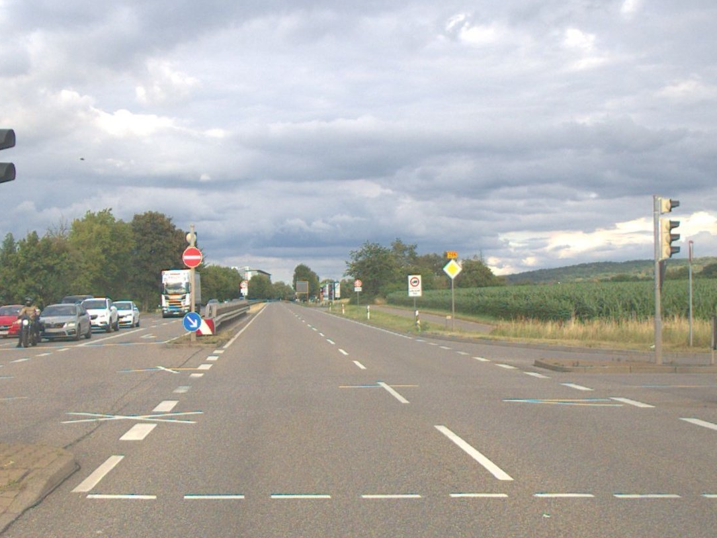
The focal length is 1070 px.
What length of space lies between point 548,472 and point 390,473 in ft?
4.72

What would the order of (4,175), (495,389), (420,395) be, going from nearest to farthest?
(4,175)
(420,395)
(495,389)

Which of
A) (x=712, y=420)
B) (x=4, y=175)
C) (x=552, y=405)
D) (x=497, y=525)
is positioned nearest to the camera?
(x=497, y=525)

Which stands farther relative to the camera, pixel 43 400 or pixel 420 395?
pixel 420 395

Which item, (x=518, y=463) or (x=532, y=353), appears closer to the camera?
(x=518, y=463)

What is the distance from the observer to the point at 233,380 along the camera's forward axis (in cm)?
1987

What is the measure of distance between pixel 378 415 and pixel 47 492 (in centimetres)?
662

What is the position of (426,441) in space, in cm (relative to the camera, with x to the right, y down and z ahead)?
(74, 179, 1168)

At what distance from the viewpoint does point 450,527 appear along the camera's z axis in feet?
23.8

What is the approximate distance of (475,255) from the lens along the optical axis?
44.8 meters

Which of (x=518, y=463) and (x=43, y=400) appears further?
(x=43, y=400)

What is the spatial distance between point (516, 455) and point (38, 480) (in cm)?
475

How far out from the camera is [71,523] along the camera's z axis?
713 cm

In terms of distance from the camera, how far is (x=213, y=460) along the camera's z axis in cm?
1018

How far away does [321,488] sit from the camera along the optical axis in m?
8.72

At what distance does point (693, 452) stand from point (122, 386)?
420 inches

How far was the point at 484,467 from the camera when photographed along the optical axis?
32.3ft

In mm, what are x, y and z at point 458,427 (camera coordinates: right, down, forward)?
(1194, 1821, 12987)

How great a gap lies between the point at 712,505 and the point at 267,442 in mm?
4935

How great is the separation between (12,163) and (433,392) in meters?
10.2

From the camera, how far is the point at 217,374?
21535mm

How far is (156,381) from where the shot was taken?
1951 cm

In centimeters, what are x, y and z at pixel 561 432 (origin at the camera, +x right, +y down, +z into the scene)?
(237, 183, 1270)
